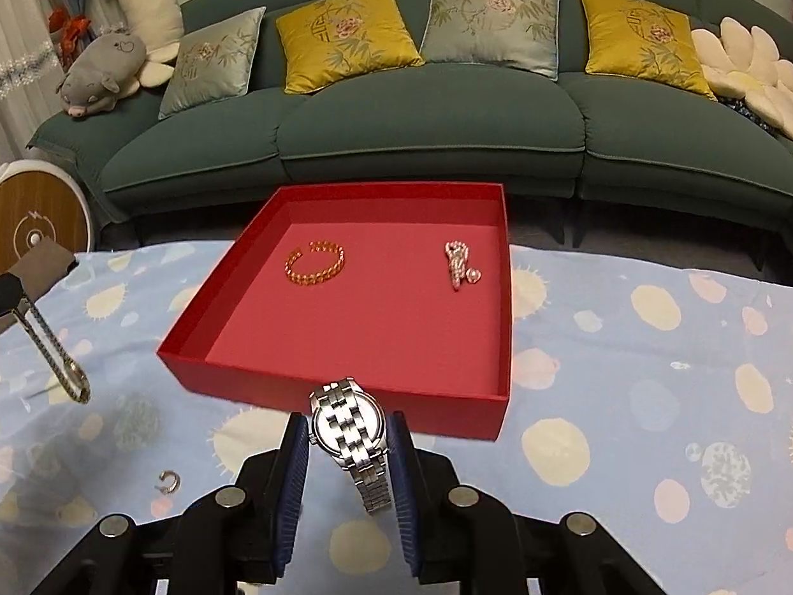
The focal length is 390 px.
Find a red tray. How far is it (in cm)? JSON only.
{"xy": [261, 339], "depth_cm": 32.1}
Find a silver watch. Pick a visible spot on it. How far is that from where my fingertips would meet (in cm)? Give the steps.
Where the fingertips would meet: pixel (348, 428), depth ≈ 12.9 cm
Silver watch: pixel (350, 428), depth ≈ 12.0 cm
Forward = object depth - fingertip depth = 12.0 - 12.9 = -0.9 cm
Right of the fingertips ≈ 0.0 cm
Down from the fingertips ≈ -0.2 cm
Total distance = sqrt(forward^2 + right^2 + down^2) = sqrt((-0.9)^2 + 0.0^2 + (-0.2)^2) = 0.9 cm
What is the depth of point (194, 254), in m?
0.442
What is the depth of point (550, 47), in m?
0.784
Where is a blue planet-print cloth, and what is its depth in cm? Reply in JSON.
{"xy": [654, 405], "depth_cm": 20.1}
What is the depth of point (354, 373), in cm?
27.9
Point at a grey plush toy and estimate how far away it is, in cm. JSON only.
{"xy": [102, 77], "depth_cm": 93.6}
